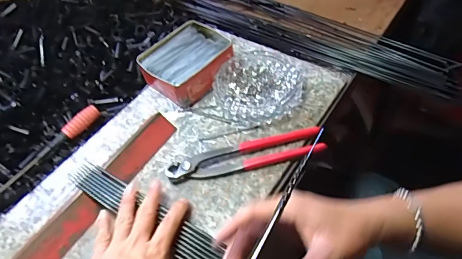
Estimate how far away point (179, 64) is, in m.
0.549
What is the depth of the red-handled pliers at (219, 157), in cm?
46.8
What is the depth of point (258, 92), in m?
0.521
